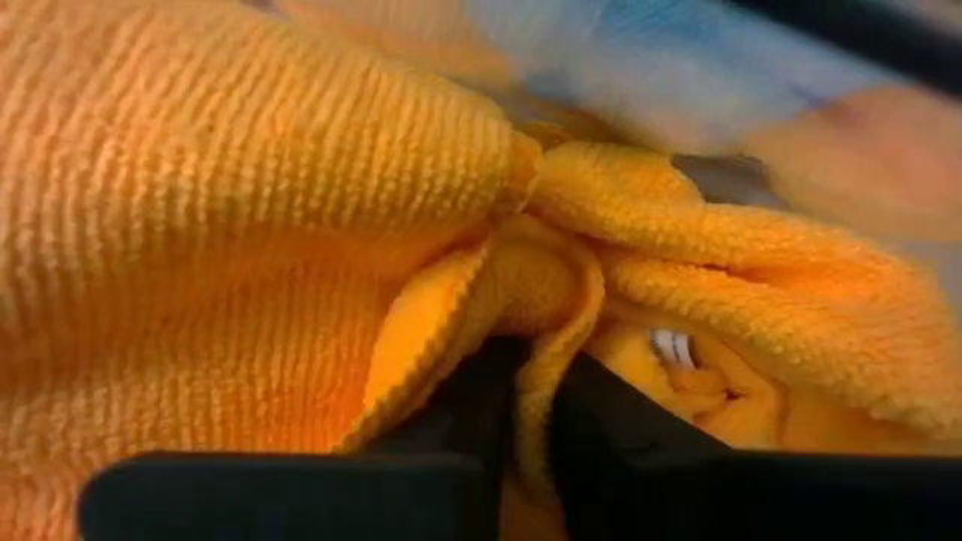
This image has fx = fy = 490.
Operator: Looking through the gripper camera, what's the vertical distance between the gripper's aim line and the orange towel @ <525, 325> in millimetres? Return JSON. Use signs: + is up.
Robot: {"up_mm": 16}
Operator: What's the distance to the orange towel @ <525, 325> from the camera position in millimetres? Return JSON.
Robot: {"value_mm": 89}
